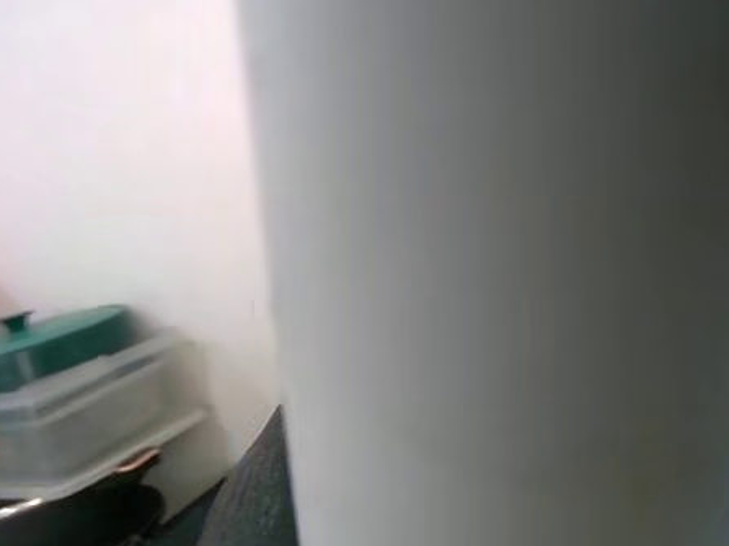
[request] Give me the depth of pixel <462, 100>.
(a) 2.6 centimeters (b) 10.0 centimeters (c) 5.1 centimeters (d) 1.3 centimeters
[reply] c
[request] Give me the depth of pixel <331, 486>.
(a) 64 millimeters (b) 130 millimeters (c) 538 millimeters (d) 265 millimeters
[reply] a
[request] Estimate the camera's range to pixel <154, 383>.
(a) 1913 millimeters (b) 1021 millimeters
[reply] b
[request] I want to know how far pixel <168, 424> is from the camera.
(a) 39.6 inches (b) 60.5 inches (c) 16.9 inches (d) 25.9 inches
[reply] a
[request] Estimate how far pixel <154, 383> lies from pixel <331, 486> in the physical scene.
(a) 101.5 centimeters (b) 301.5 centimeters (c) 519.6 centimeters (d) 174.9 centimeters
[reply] a
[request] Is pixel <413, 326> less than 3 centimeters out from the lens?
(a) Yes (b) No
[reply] b
